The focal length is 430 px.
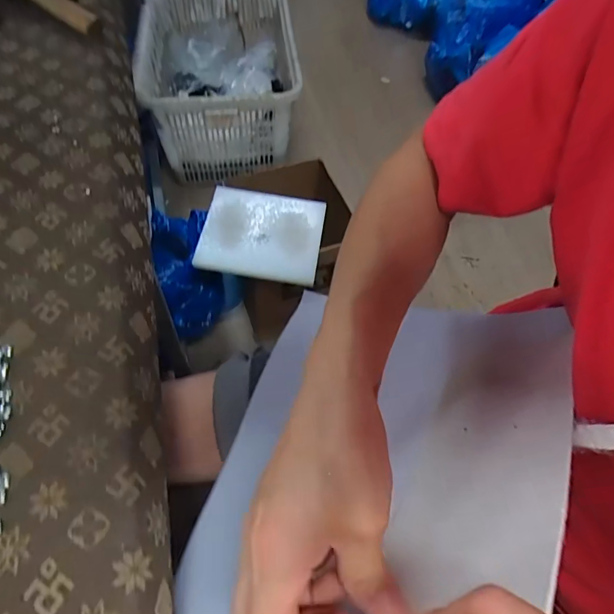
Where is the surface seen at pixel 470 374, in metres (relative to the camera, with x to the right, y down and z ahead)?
(0.134, 0.055, 0.356)

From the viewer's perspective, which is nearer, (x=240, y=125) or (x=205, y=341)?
(x=205, y=341)

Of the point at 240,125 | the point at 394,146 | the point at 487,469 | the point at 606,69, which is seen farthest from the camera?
the point at 394,146

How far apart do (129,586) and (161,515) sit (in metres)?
0.047

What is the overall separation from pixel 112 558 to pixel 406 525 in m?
0.175

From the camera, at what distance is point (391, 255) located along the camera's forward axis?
0.302m

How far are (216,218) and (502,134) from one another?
687 mm

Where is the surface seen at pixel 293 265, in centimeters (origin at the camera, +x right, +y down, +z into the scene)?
(-2.7, -8.2, 82.9)

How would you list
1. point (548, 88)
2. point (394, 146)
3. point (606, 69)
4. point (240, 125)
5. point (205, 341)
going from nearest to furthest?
point (606, 69) < point (548, 88) < point (205, 341) < point (240, 125) < point (394, 146)

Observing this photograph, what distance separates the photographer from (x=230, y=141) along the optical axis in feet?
3.924

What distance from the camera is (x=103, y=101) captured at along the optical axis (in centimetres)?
44.2

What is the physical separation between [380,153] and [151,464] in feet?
5.579

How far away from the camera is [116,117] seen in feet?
1.460

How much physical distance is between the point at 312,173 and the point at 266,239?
263mm

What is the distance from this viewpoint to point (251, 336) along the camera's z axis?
115.3cm

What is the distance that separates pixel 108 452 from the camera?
27.0 centimetres

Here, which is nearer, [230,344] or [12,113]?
[12,113]

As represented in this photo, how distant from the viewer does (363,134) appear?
1.685 metres

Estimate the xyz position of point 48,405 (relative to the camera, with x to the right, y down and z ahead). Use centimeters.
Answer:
(-17.6, 6.7, 28.2)

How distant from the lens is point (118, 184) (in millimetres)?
392

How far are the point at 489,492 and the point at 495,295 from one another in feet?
3.690

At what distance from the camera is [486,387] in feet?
1.099
